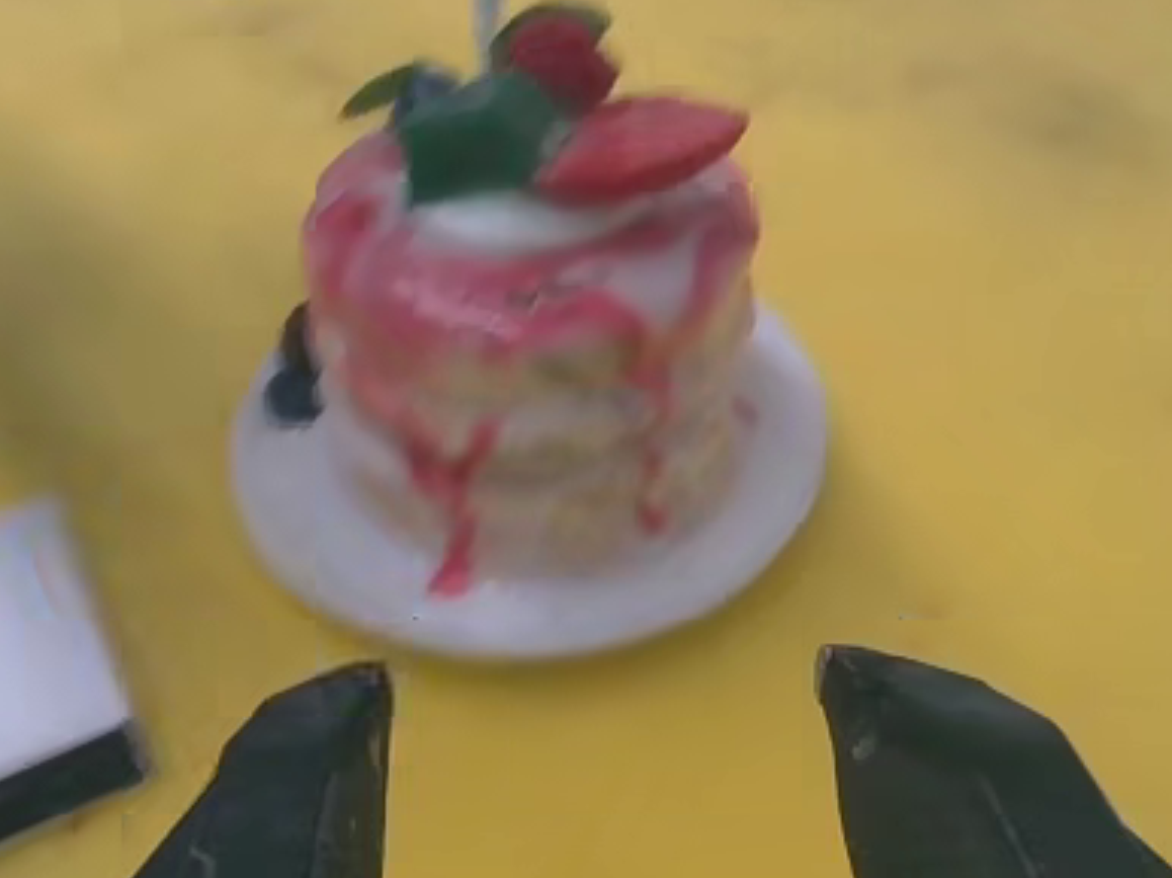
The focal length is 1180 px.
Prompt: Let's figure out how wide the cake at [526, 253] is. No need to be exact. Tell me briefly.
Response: 8 cm wide.

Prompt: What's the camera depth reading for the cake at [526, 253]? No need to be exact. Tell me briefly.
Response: Approximately 18 cm.

